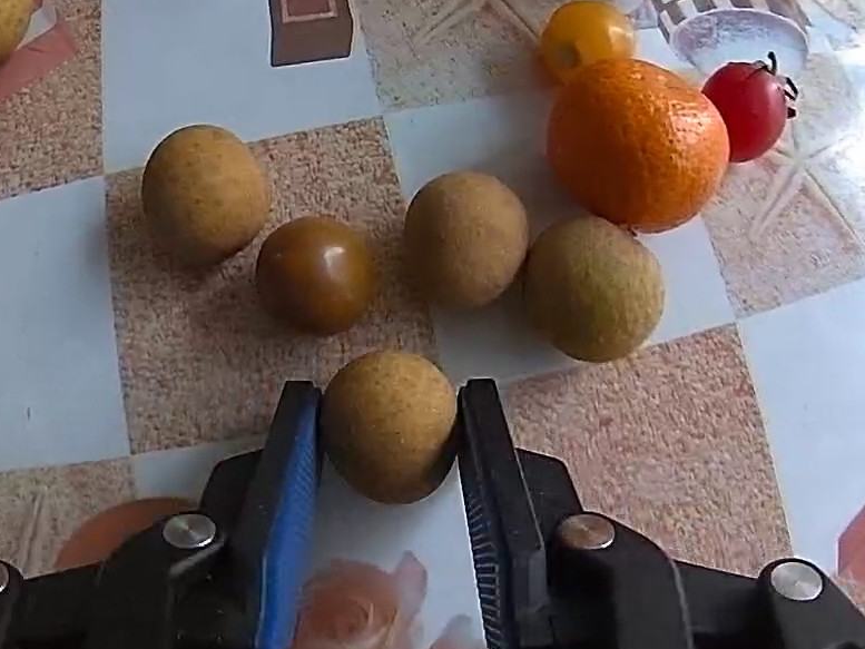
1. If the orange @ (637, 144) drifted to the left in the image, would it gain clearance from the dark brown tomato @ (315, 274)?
no
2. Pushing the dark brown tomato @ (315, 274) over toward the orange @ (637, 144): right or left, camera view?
right
